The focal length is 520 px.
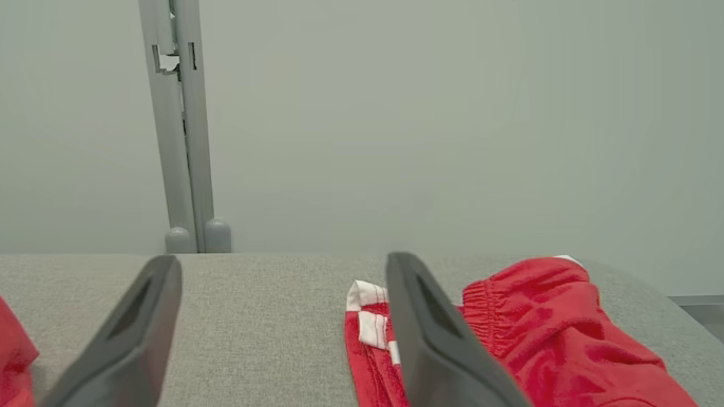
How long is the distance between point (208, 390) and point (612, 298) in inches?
12.56

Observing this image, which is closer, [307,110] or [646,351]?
[646,351]

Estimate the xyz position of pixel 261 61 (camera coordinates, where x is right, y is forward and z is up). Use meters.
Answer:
(-0.132, 0.668, 0.185)

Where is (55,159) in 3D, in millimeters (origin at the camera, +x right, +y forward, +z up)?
(-422, 654, 63)

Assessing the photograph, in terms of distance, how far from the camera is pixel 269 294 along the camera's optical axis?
1.238 ft

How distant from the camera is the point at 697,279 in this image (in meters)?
0.941

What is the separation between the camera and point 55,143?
2.118ft

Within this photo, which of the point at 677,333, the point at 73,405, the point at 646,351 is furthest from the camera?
the point at 677,333

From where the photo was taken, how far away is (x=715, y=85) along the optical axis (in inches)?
31.30

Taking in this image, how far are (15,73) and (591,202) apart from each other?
2.730ft

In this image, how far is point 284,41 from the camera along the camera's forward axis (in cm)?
66.3

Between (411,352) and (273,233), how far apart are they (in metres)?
0.702

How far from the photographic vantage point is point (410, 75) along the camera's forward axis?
2.333 feet

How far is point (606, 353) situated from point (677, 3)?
0.615 meters

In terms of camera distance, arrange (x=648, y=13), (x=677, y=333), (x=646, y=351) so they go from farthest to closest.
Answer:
(x=648, y=13)
(x=677, y=333)
(x=646, y=351)

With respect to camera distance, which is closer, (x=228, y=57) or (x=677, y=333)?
(x=677, y=333)

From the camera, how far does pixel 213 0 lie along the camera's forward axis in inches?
24.69

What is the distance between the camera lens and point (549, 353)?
284 mm

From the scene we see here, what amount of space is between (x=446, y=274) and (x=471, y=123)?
36.6cm

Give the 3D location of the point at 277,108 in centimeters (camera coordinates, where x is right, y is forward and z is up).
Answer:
(-11.6, 69.6, 12.9)

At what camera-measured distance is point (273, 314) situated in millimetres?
352

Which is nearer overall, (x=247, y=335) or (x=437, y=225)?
(x=247, y=335)

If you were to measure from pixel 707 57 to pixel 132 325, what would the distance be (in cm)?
87.7
